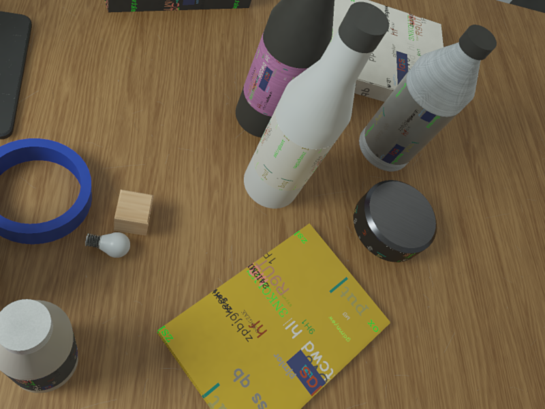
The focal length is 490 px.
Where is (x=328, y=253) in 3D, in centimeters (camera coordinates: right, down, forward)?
(5.7, 4.9, 49.7)

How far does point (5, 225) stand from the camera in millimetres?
404

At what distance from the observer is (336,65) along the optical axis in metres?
0.352

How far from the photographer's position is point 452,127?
64.6 centimetres

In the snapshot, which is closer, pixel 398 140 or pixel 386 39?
pixel 398 140

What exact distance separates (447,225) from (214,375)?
0.319 meters

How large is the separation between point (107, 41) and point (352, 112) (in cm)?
29.6

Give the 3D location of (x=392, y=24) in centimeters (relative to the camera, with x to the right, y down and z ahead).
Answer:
(16.3, -24.5, 66.8)

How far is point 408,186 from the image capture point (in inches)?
20.99

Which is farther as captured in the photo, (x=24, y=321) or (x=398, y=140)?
(x=398, y=140)

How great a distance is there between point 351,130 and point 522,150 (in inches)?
10.01

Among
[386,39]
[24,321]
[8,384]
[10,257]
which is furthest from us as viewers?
[386,39]

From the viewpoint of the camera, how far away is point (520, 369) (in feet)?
1.682

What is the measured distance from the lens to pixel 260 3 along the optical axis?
2.120 feet

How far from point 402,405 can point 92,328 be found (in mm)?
287

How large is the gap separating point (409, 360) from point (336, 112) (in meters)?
0.258

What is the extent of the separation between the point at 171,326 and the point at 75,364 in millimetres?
79

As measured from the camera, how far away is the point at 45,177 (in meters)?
0.457

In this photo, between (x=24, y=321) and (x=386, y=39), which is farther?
(x=386, y=39)

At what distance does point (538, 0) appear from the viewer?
7.450 feet

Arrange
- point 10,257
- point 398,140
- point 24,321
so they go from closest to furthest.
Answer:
point 24,321, point 10,257, point 398,140

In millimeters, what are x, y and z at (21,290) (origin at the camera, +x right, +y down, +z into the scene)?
(-208, 71, 408)

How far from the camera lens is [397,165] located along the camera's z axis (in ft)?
1.872
